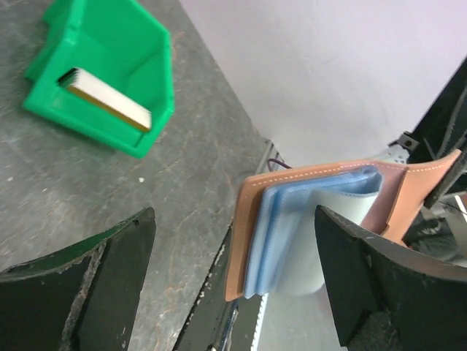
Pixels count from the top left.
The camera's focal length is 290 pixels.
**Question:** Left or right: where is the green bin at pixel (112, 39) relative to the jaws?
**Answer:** left

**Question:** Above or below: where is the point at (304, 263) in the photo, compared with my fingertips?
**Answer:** below

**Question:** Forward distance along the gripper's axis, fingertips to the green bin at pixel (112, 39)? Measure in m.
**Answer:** 0.296

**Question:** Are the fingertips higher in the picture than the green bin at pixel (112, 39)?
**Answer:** no

